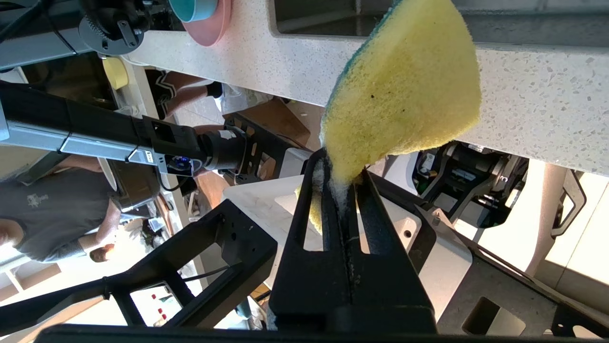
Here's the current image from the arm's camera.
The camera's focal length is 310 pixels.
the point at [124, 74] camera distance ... 1124 millimetres
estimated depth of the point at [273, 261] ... 301 millimetres
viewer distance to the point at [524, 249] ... 957 millimetres
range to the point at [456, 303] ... 416 millimetres
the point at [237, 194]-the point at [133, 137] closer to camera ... the point at [237, 194]
